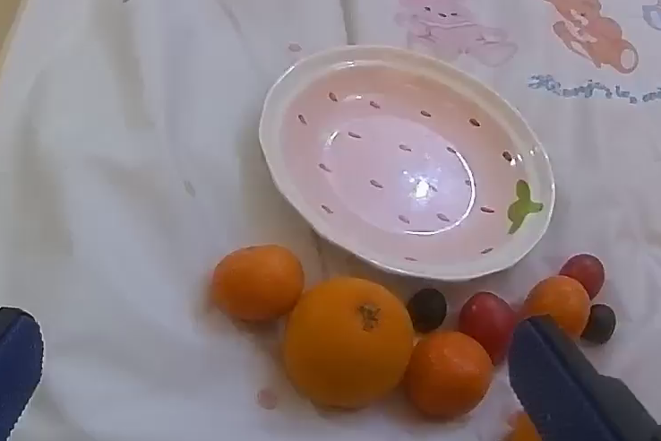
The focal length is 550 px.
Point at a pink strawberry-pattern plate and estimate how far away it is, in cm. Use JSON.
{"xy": [406, 162], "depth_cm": 36.9}
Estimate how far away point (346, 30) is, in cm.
45.9
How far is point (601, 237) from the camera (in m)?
0.33
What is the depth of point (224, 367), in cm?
24.9
